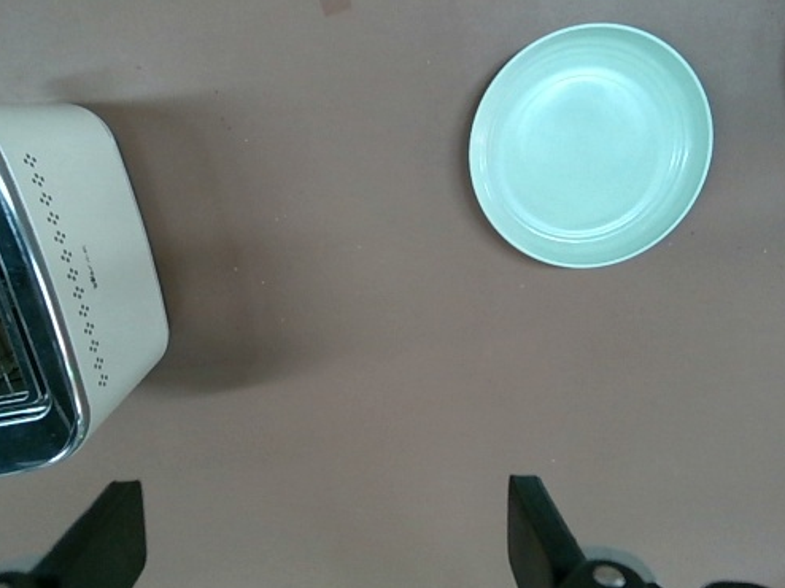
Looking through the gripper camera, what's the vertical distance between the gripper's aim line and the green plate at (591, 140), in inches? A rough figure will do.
up 5
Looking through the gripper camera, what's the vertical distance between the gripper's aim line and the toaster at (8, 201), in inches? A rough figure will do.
up 3
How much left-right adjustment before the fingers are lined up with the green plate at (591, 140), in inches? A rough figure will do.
right 8
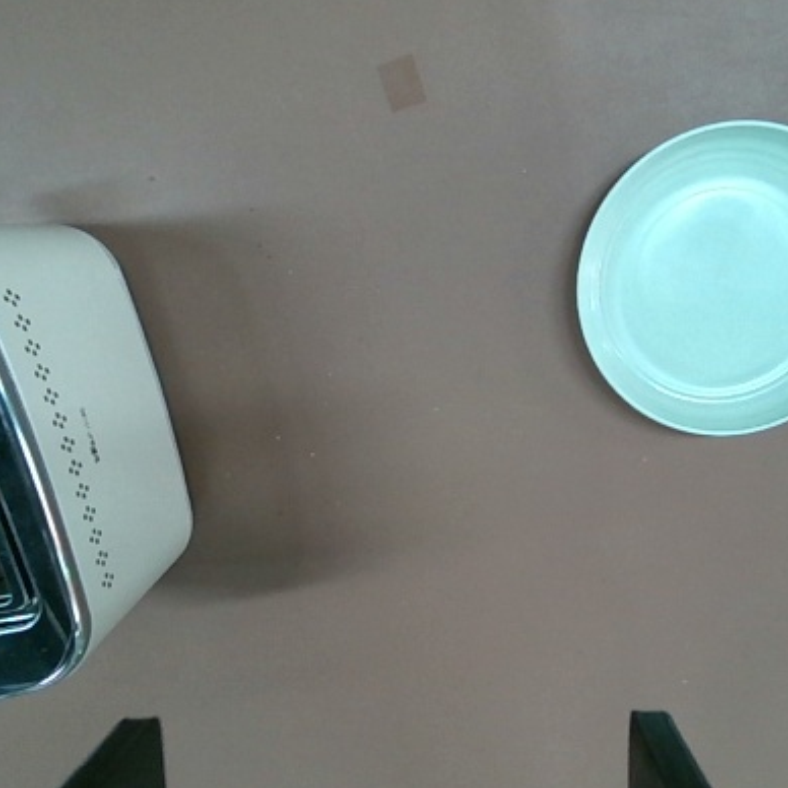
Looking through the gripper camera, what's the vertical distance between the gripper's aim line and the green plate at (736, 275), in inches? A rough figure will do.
up 5
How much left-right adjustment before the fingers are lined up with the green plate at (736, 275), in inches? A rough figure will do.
right 8
